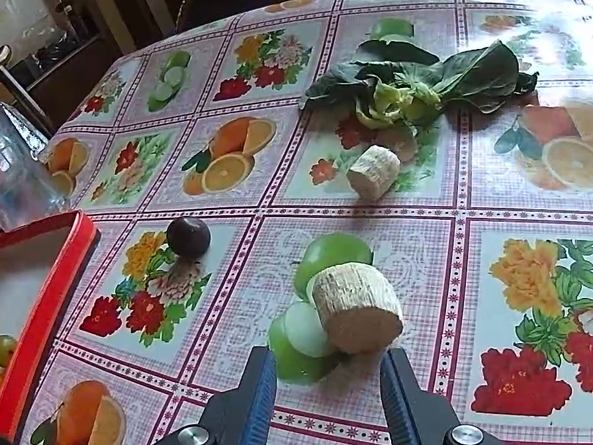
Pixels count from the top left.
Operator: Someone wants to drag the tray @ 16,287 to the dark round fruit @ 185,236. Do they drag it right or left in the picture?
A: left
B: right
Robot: B: right
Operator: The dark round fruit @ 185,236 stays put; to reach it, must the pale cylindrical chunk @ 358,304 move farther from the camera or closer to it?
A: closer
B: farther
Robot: B: farther
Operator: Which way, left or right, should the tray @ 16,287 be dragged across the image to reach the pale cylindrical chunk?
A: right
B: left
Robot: A: right
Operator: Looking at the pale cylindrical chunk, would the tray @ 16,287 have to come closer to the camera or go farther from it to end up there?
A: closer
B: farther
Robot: A: closer
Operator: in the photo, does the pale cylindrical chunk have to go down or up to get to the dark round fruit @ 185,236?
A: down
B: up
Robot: B: up
